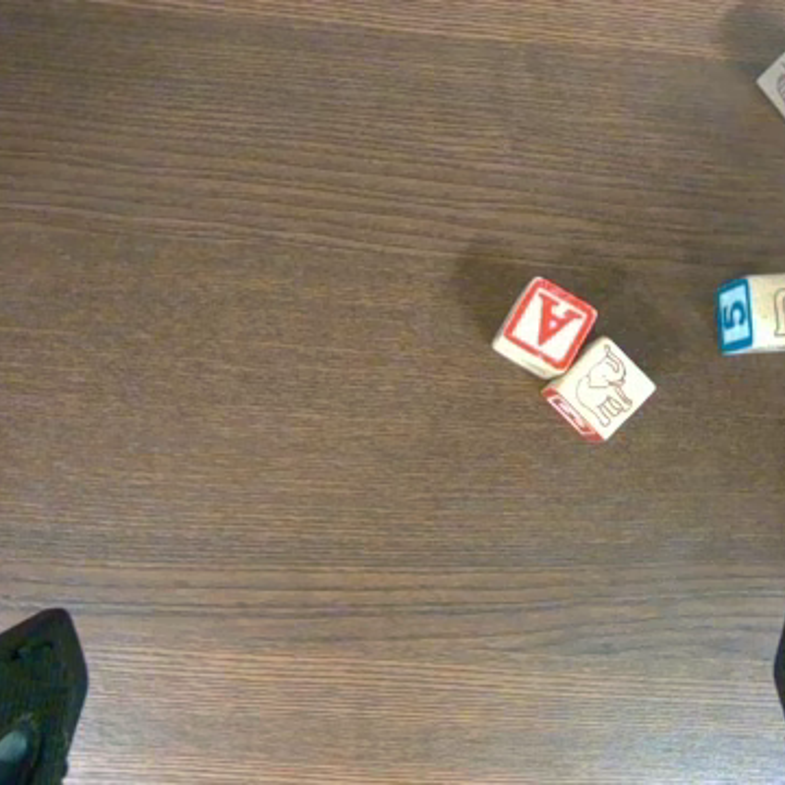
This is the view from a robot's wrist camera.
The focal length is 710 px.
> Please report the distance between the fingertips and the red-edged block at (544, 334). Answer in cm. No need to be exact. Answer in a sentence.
The distance from the fingertips to the red-edged block at (544, 334) is 20 centimeters.
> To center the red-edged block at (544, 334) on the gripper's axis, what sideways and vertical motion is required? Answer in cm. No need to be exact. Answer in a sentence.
In the tool frame, pointing the fingers straight at the red-edged block at (544, 334) calls for a shift of 4 centimeters to the right and 3 centimeters down.
